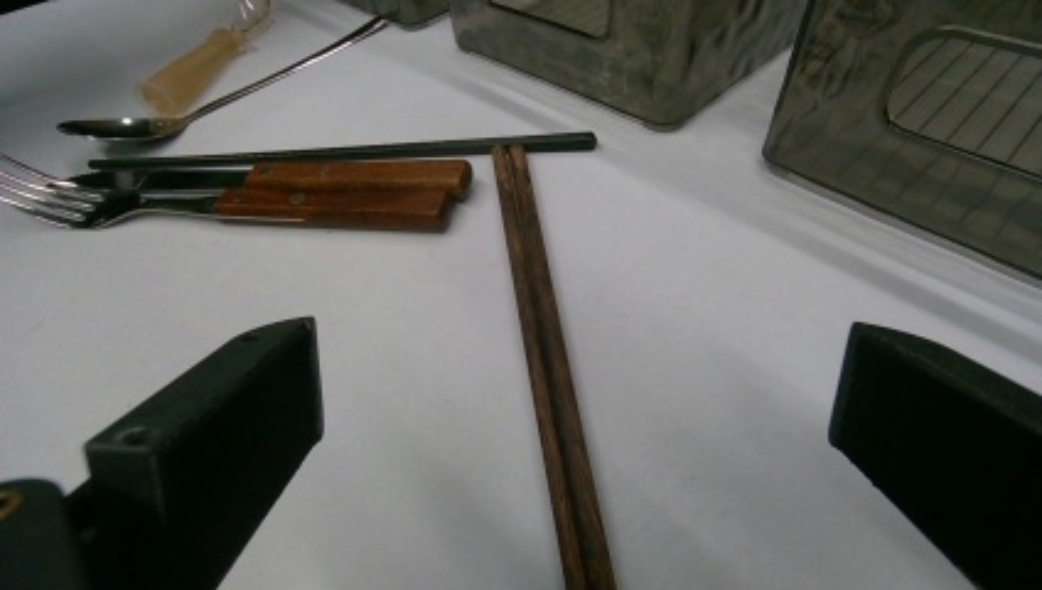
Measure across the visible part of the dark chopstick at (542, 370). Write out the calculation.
Real span ≈ 1.2 cm
Edges: (528, 373), (567, 366)
Span in pixels = √((567 − 528)² + (373 − 366)²) = 40 px
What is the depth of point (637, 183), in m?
0.212
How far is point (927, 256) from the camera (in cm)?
17.4
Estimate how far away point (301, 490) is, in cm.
14.3
